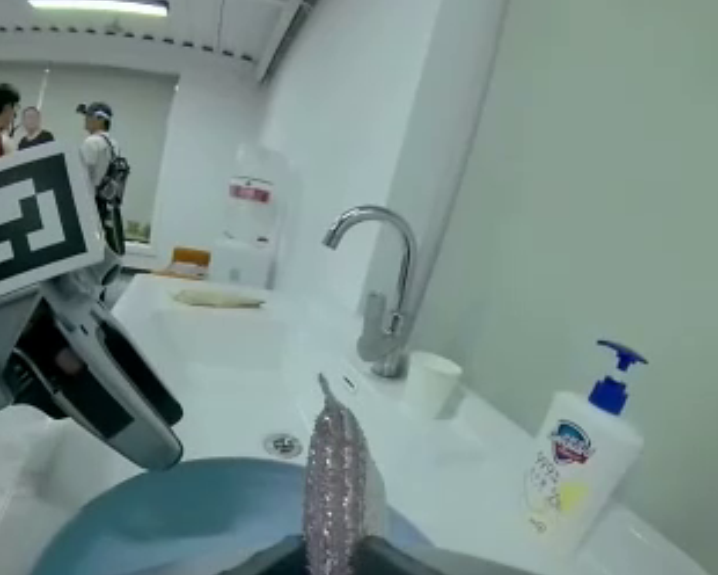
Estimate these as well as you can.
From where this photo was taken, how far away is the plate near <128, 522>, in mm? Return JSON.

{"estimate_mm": 163}

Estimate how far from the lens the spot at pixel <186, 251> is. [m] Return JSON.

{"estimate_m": 3.264}

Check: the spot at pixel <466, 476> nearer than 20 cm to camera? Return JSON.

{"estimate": false}

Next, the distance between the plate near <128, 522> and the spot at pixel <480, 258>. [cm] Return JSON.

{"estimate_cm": 71.3}

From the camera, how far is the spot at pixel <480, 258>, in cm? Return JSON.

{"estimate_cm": 71.7}

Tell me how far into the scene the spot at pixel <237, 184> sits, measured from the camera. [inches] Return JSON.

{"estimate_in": 63.6}

